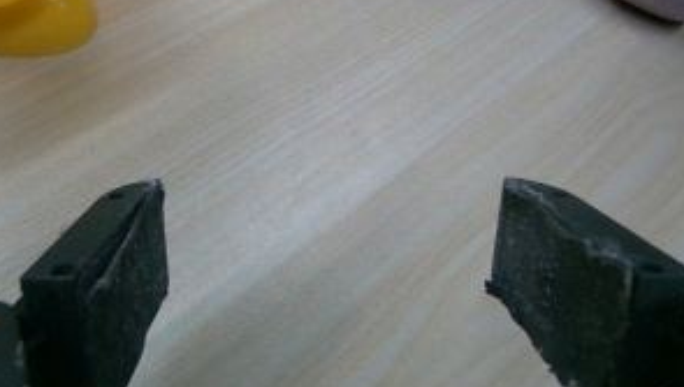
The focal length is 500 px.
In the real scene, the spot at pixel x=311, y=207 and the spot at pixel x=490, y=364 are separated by 65 millimeters, point to point.
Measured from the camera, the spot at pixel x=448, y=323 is 144 millimeters away.
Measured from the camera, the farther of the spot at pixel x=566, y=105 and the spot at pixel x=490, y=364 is the spot at pixel x=566, y=105.
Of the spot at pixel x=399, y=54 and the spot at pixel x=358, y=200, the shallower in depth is the spot at pixel x=358, y=200.
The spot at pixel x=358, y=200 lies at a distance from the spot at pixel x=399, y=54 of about 66 millimeters.
